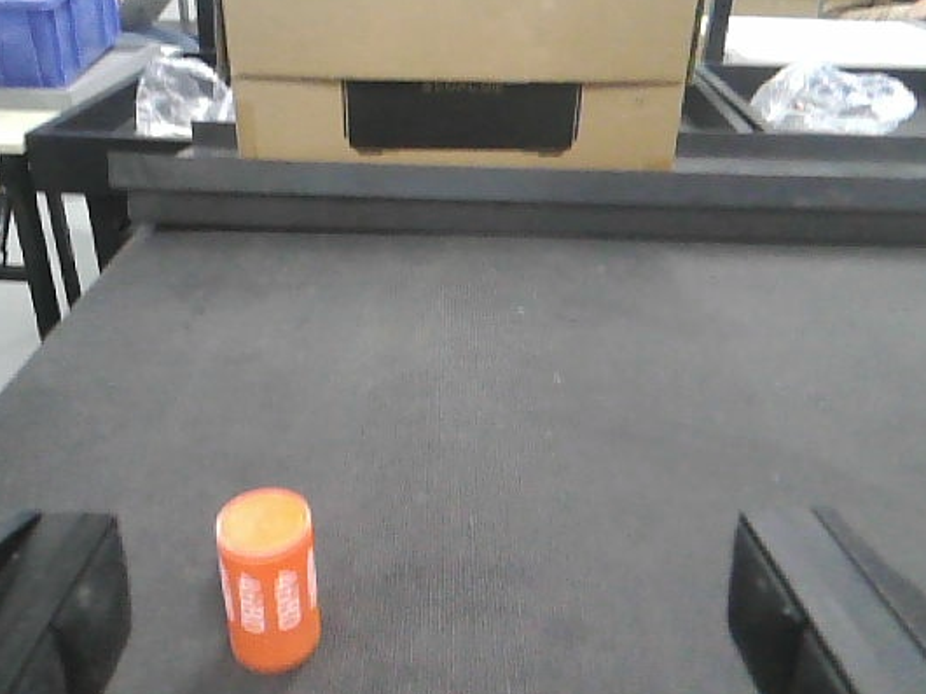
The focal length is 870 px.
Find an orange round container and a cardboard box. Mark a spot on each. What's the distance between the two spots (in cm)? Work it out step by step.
Orange round container: pixel (262, 528), depth ≈ 41.8 cm
Cardboard box: pixel (458, 49), depth ≈ 86.6 cm
Difference across the image ≈ 38.5 cm
Depth difference = 86.6 - 41.8 = 44.8 cm
Distance = √(difference across the image² + depth difference²) = √(38.5² + 44.8²) = 59.1 cm
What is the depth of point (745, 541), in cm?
10.3
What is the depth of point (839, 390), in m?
0.681
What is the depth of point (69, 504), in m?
0.555
